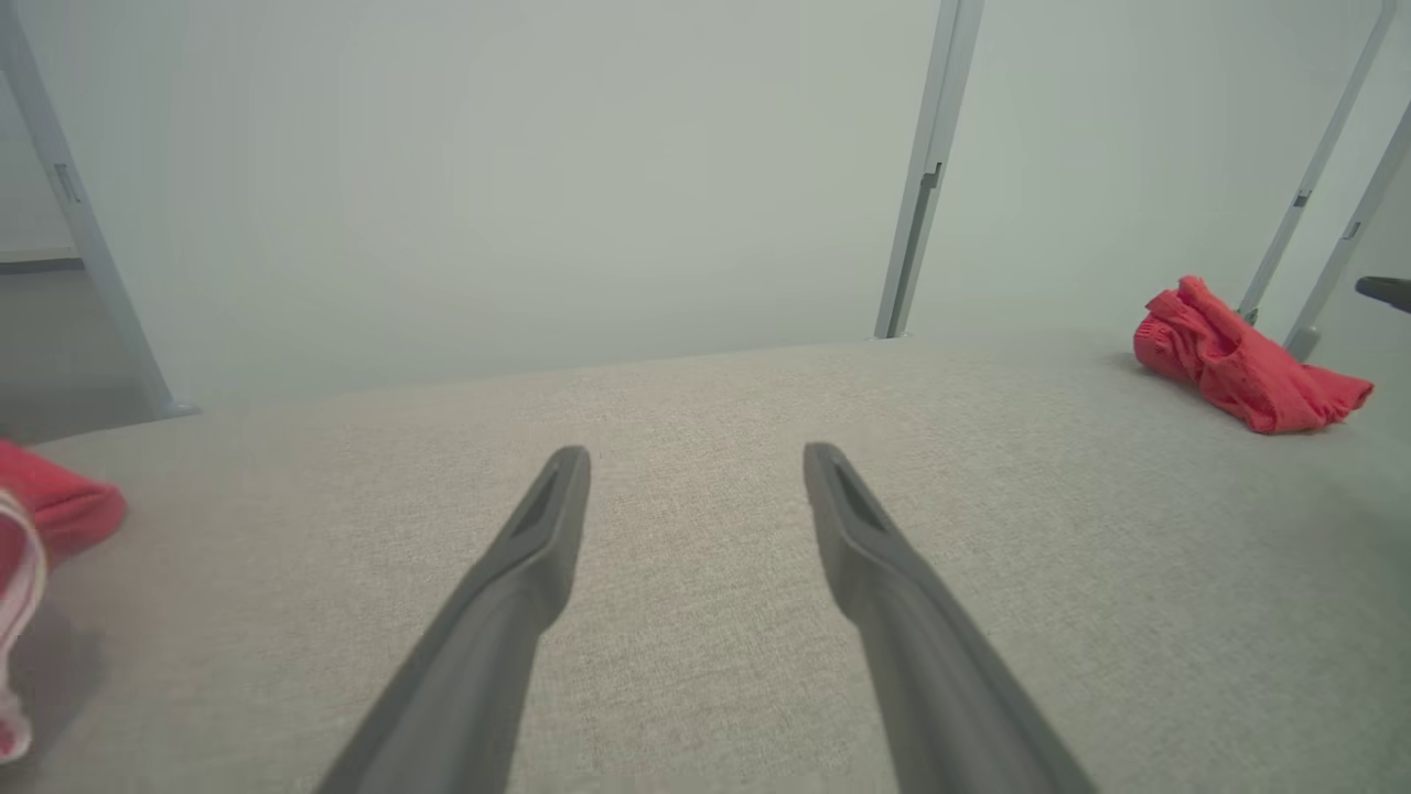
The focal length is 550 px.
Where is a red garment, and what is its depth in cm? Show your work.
Location: (1197, 343)
Endpoints: (1222, 409), (1266, 337)
Apparent size = √((1266 - 1222)² + (409 - 337)²) = 84 px
Real size ≈ 6.1 cm
Distance from the camera = focal length × real size / apparent size = 550 × 6.1 / 84 = 39.9 cm
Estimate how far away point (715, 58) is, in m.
0.617
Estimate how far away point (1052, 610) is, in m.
0.225
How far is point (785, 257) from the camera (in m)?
0.768
